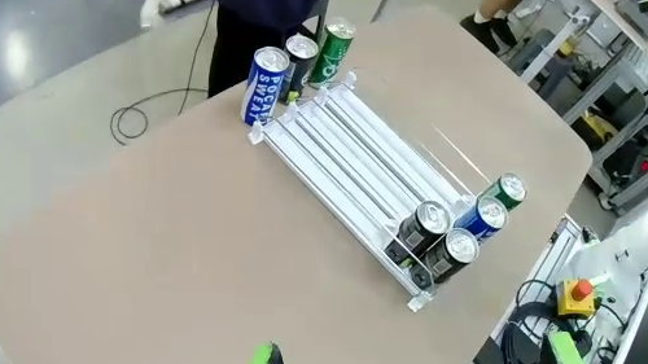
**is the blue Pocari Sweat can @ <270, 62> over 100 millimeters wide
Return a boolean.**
False

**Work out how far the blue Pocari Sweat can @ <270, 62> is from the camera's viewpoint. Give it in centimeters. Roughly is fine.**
64 centimeters.

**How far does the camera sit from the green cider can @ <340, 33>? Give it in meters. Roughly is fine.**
0.73 meters.

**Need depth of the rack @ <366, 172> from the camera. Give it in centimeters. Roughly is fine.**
78 centimeters.

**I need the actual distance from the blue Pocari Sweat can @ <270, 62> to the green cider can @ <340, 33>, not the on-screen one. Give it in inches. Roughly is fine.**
6 inches.

